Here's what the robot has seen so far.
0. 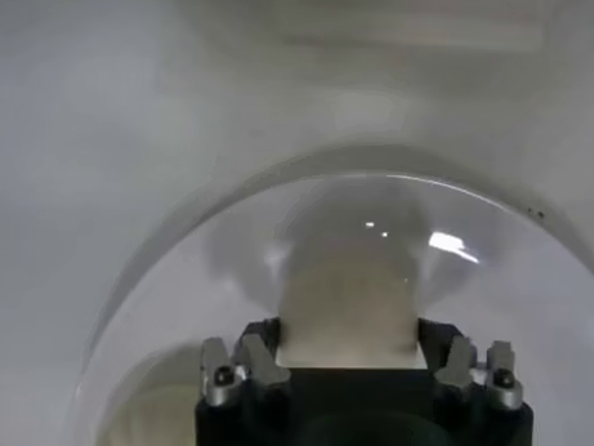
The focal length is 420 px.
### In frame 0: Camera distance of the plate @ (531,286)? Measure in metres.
0.232

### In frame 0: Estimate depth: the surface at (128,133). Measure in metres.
0.258

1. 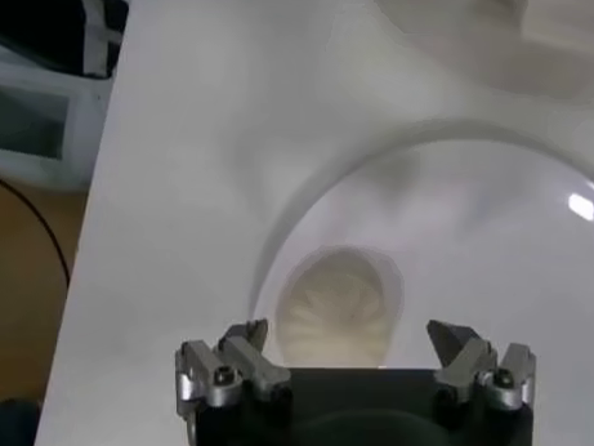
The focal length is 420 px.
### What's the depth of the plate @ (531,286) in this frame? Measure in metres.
0.310

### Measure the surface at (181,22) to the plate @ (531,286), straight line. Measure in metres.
0.341

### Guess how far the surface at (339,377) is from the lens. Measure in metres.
0.162

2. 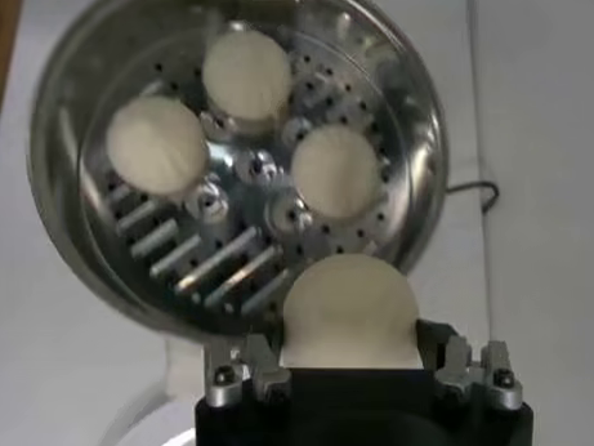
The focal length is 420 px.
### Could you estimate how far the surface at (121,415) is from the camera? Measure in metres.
0.455

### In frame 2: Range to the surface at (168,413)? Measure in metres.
0.441

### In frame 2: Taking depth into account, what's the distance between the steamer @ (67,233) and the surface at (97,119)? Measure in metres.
0.125

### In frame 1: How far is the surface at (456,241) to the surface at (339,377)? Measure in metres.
0.188

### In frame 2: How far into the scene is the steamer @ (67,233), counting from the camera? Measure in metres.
0.285

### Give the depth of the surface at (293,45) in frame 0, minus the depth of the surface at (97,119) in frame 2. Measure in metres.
-0.107

